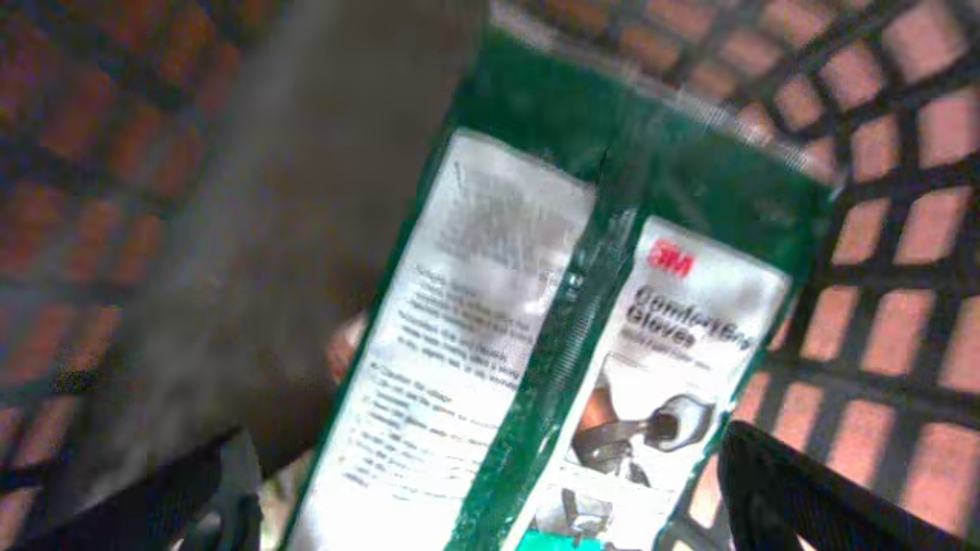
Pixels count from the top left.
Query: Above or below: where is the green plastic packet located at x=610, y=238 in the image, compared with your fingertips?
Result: Above
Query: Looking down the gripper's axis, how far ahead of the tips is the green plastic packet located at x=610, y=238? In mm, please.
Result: 80 millimetres
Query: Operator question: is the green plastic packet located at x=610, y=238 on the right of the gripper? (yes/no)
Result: Yes
